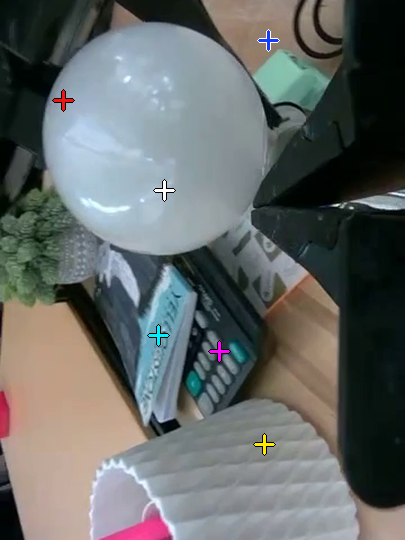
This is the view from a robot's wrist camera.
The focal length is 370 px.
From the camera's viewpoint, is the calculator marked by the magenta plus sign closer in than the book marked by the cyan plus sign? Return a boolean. true
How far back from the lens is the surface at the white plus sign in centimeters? 9.9 centimeters
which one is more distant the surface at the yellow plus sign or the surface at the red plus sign the surface at the yellow plus sign
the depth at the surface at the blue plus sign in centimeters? 25.3 centimeters
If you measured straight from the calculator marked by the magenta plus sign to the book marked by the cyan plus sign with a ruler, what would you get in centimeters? 7.2 centimeters
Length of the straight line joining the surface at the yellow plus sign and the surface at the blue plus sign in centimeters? 27.0 centimeters
